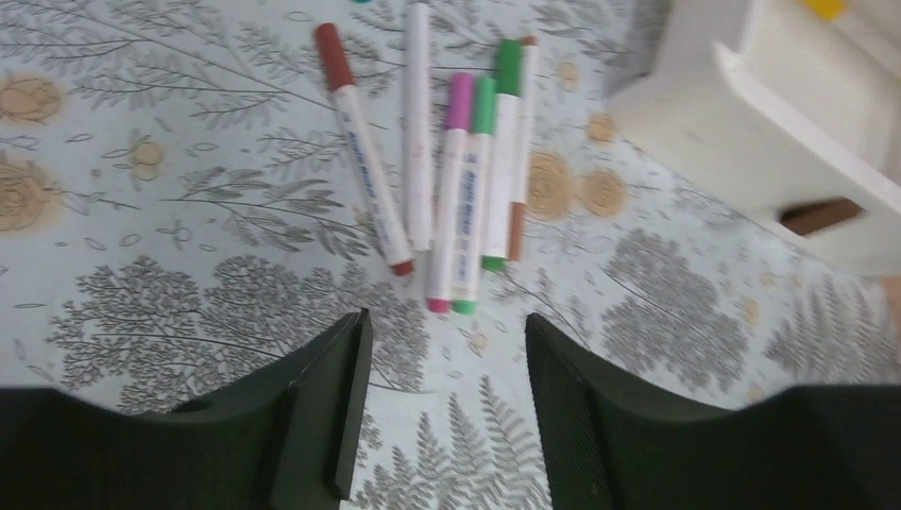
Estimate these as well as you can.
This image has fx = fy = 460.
Prompt: If a banner gradually covered the image from the top down, which of the green cap at (486, 85) or the teal cap at (464, 307) would be hidden first?
Response: the green cap

Prompt: Starting a slow upward pan at the bottom of the picture, which would a viewer see before the other: the teal cap at (464, 307) or the green cap at (486, 85)?
Response: the teal cap

